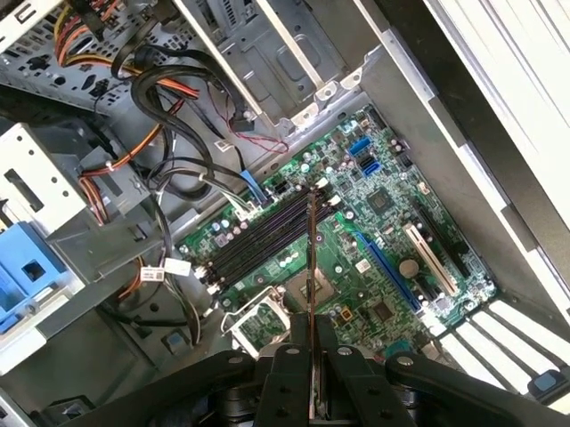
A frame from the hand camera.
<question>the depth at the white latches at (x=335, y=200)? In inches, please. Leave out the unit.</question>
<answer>13.2</answer>
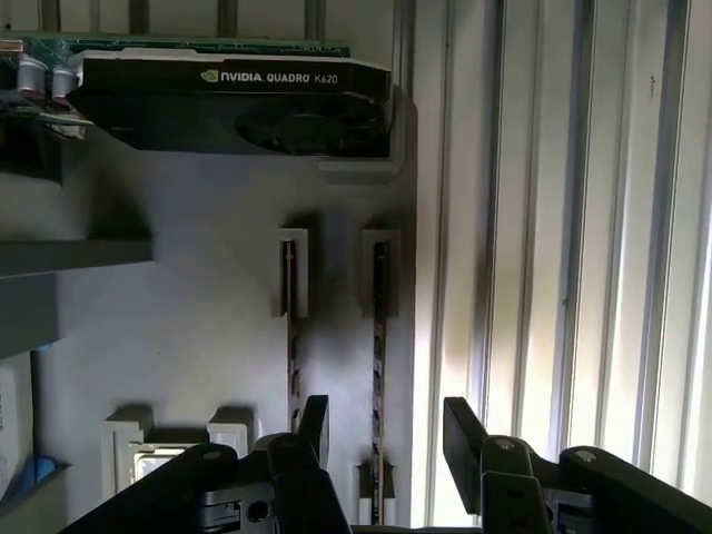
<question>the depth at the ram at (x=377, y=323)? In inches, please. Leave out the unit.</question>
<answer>7.5</answer>
